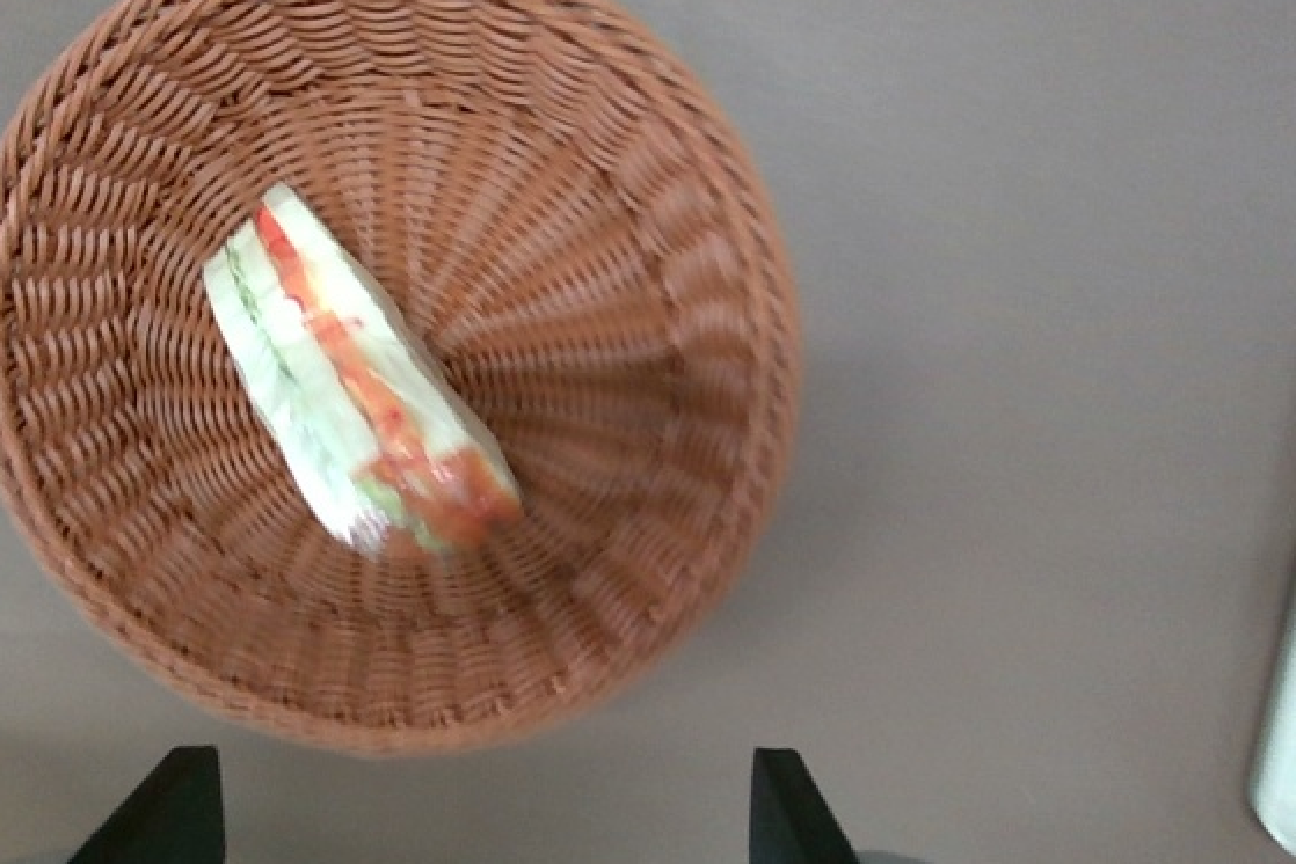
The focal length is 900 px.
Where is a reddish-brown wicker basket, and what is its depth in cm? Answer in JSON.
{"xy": [601, 209], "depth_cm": 33.9}
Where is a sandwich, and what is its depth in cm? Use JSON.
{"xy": [360, 404], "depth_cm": 26.1}
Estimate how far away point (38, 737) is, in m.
0.423
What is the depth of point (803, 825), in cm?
11.9
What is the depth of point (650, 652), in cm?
34.0
